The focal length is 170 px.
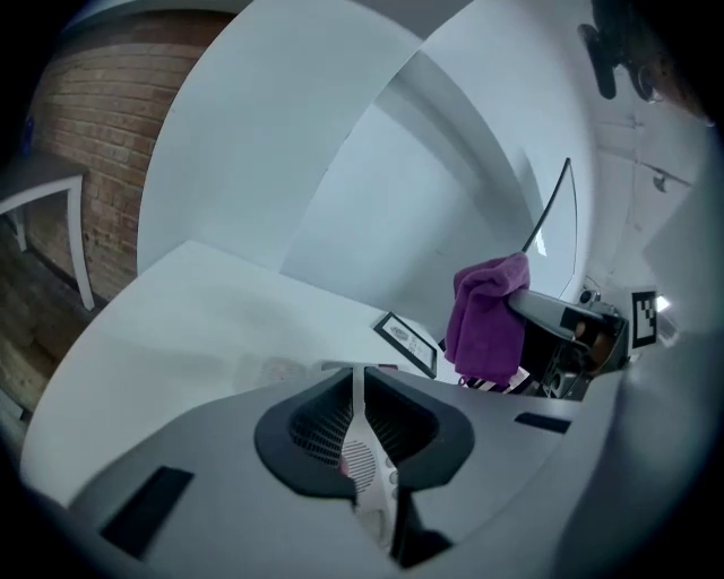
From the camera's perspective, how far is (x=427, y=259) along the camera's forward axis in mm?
737

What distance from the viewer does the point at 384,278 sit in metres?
0.73

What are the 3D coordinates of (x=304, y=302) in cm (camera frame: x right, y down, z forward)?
(-12.4, 3.5, 36.7)

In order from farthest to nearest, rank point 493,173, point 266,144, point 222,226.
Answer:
point 493,173 > point 222,226 > point 266,144

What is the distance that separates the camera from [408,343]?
0.46 m

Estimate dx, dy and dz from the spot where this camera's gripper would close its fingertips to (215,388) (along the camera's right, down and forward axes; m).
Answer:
(-0.166, 0.058, 0.026)

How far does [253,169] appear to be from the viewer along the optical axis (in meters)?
0.27

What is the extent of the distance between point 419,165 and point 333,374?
2.223 feet

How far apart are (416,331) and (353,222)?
0.44m

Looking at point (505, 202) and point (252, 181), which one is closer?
point (252, 181)

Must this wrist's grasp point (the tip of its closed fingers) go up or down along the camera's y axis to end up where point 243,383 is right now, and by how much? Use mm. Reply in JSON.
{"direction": "down", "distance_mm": 61}

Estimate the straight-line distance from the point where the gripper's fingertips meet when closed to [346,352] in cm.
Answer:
21.7

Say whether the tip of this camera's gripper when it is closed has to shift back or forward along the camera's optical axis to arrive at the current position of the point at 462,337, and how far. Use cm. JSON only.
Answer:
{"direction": "forward", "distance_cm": 4.5}

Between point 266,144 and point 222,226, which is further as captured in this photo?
point 222,226

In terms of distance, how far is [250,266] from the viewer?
35.2 cm

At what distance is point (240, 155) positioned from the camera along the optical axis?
0.25m

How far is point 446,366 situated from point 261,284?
1.839ft

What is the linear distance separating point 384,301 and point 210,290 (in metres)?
0.68

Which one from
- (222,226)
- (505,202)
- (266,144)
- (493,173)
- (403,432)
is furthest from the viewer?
(505,202)

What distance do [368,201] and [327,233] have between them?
0.18 meters

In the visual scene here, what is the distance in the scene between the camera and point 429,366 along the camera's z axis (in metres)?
0.41

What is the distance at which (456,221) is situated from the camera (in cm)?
67.2

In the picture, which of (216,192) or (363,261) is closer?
(216,192)

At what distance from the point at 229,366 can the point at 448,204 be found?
2.690 feet

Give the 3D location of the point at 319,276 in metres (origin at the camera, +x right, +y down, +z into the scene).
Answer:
(-0.158, -0.039, 0.643)

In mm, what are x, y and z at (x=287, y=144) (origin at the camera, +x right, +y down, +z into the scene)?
(-144, -283, 265)

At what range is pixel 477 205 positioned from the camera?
0.65 m
